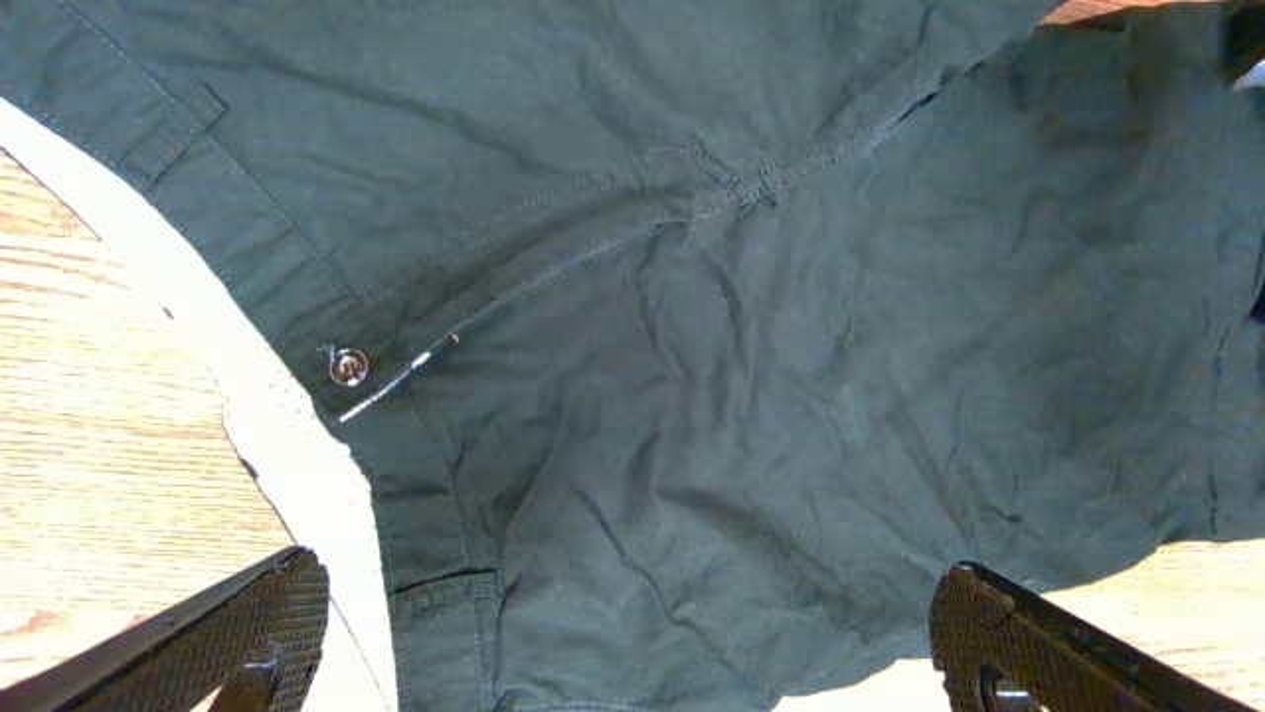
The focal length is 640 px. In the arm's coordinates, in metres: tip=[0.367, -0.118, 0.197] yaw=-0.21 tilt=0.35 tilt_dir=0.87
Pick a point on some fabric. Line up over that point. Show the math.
Fabric: pixel (823, 273)
Where the gripper would land: (557, 366)
Error right in the image ≈ 0.128 m
Error up in the image ≈ 0.044 m
Image right, in the arm's axes = (cos(yaw), sin(yaw)) = (cos(-0.21), sin(-0.21)) = (0.978, -0.208)
Image up, in the arm's axes = (-sin(yaw), cos(yaw)) = (0.208, 0.978)
Move = error right × image right + error up × image up = 0.128 × (0.978, -0.208) + 0.044 × (0.208, 0.978) = (0.134, 0.016) m
Goal = tip + move = (0.367, -0.118) + (0.134, 0.016) = (0.501, -0.102) m
Length of the move = √(0.134² + 0.016²) = 0.135 m
Lined up before the move (within 0.02 m)? 0.135 ≥ 0.02, so no
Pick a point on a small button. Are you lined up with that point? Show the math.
Small button: pixel (348, 362)
Where the gripper would land: (557, 366)
Error right in the image ≈ -0.091 m
Error up in the image ≈ 0.003 m
Image right, in the arm's axes = (cos(yaw), sin(yaw)) = (cos(-0.21), sin(-0.21)) = (0.978, -0.208)
Image up, in the arm's axes = (-sin(yaw), cos(yaw)) = (0.208, 0.978)
Move = error right × image right + error up × image up = -0.091 × (0.978, -0.208) + 0.003 × (0.208, 0.978) = (-0.088, 0.022) m
Goal = tip + move = (0.367, -0.118) + (-0.088, 0.022) = (0.279, -0.096) m
Length of the move = √((-0.088)² + 0.022²) = 0.091 m
Lined up (within 0.02 m)? 0.091 ≥ 0.02, so no
